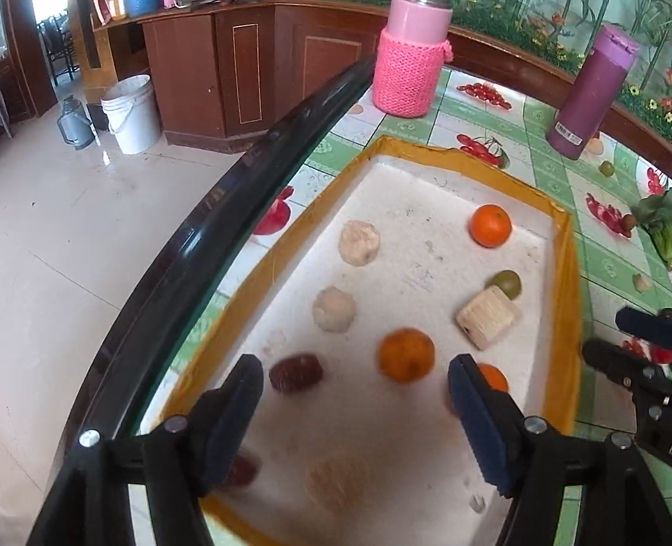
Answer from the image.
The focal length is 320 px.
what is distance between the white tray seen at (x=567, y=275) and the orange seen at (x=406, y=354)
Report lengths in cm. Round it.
14
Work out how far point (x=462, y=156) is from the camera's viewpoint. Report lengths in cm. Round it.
24
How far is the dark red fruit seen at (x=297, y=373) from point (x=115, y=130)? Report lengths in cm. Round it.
179
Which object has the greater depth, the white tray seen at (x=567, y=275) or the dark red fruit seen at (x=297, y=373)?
white tray
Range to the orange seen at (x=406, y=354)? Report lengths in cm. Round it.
16
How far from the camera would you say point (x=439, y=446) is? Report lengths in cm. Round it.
16
